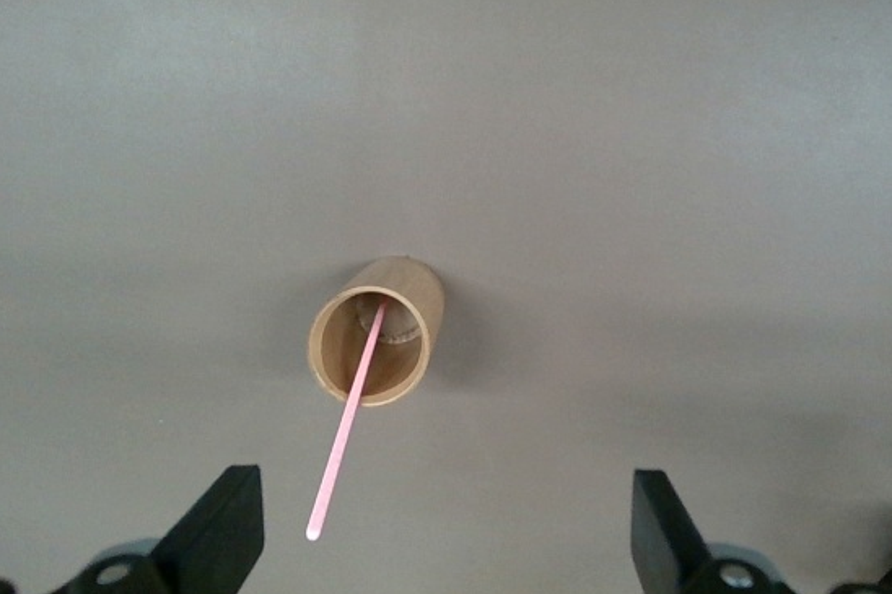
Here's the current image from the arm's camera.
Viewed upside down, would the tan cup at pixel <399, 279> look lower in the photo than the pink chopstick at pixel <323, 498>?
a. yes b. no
a

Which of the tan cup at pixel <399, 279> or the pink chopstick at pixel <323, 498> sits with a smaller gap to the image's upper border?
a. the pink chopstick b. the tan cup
b

